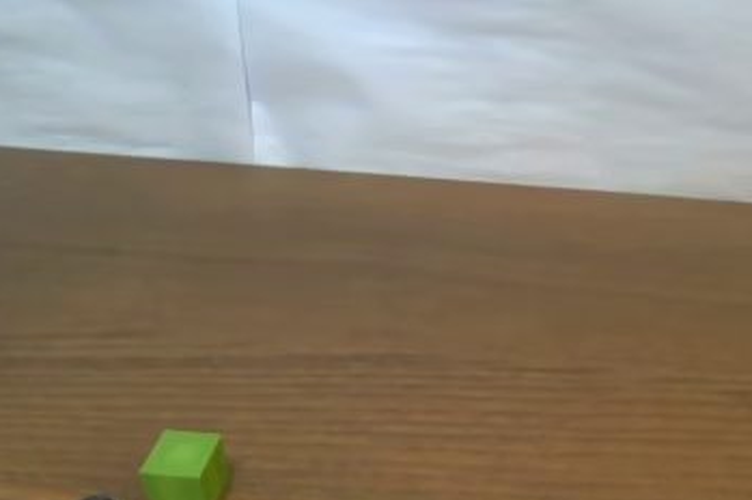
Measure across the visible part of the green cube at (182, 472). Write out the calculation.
Real size ≈ 3.7 cm
Edges: (141, 469), (229, 477)
Size in pixels = √((229 - 141)² + (477 - 469)²) = 88 px
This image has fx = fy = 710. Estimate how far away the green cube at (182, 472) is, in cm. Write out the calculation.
Distance from the camera = focal length · real size / size in pixels = 710 · 3.7 / 88 = 29.9 cm
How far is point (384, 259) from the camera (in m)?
0.508
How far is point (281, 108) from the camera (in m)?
0.612
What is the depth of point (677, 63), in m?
0.567
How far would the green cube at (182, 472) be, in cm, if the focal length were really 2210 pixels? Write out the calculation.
Distance from the camera = focal length · real size / size in pixels = 2210 · 3.7 / 88 = 92.9 cm
